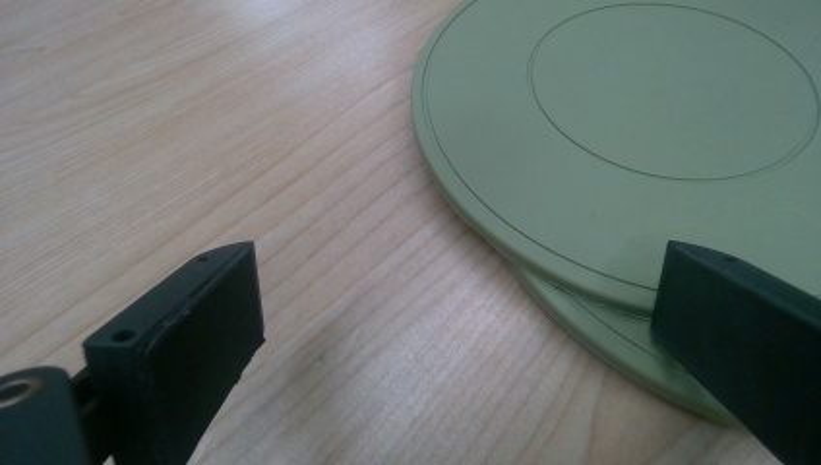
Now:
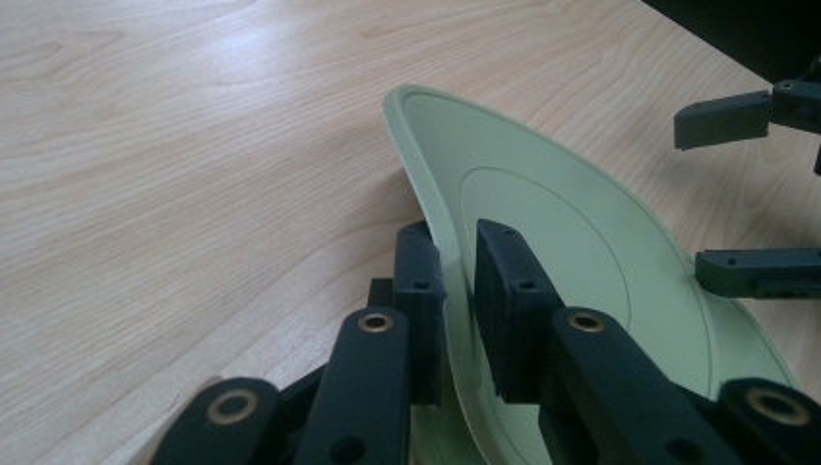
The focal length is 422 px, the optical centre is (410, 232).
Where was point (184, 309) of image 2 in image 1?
[276, 135]
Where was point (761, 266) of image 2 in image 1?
moved
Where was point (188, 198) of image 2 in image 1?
[276, 61]
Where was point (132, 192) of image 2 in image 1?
[233, 64]
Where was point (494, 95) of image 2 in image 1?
out of view
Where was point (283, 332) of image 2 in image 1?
[358, 144]
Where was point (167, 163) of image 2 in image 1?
[258, 41]
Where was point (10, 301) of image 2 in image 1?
[156, 143]
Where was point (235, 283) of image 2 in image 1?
[316, 114]
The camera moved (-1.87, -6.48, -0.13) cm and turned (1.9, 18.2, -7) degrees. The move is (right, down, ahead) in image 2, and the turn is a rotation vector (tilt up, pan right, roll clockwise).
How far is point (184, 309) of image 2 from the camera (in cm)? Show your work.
Match in image 1: (276, 135)
Lens distortion: small
Corrected for the turn = (276, 135) rotated by (-1.9, -18.2, 7) degrees = (123, 108)
Parallax in y = 108 − 309 = -201 px
Pixels from centre = 108 − 232 = -124 px
Depth = (focal length × move down − pixels from centre × move ahead) ÷ parallax = (422 × (-6.48) − (-124) × (-0.13)) ÷ (-201) = (-2734.56 − 16.12) ÷ (-201) = -2750.68 ÷ (-201) = 13.7 cm
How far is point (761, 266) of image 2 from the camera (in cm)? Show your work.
Match in image 1: it moved, so can't triangulate
Depth ≈ 15.8 cm
